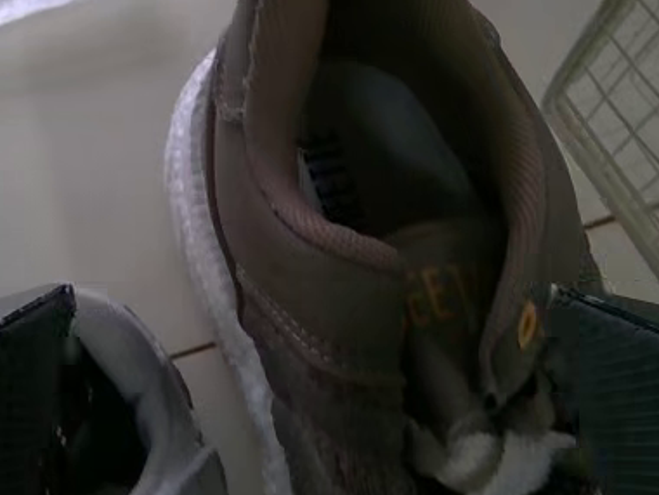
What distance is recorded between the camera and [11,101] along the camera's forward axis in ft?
0.697

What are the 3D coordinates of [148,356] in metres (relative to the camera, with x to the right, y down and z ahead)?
(-0.041, 0.025, 0.150)

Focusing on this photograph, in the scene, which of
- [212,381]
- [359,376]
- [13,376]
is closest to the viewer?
[13,376]

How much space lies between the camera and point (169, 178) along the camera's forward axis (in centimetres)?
20.5

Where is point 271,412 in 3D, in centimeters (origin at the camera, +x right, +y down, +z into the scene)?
(-1.2, 3.4, 13.8)

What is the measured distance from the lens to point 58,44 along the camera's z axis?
222 mm

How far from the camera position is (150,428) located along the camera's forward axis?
0.467 feet

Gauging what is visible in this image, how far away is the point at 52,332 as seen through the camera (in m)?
0.087

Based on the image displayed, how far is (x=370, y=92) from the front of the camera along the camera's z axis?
0.149 m

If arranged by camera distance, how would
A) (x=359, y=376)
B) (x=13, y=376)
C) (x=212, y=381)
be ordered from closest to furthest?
1. (x=13, y=376)
2. (x=359, y=376)
3. (x=212, y=381)

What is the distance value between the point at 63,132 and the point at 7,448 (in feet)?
0.522

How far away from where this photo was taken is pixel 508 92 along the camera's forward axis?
0.138 metres

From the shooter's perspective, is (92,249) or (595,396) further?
(92,249)

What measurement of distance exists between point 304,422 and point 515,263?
0.048 m

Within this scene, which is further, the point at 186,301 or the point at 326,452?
the point at 186,301

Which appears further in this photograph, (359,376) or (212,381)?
(212,381)

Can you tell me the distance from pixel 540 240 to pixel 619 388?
0.039m

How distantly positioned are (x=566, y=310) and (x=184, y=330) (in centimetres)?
11.3

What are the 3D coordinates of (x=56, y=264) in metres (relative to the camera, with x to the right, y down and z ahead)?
(-0.080, 0.005, 0.193)

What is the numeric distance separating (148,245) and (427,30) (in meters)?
0.103

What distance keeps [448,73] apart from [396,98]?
0.040 ft

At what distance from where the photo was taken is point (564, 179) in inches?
5.40

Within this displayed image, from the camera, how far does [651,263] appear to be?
8.40 inches
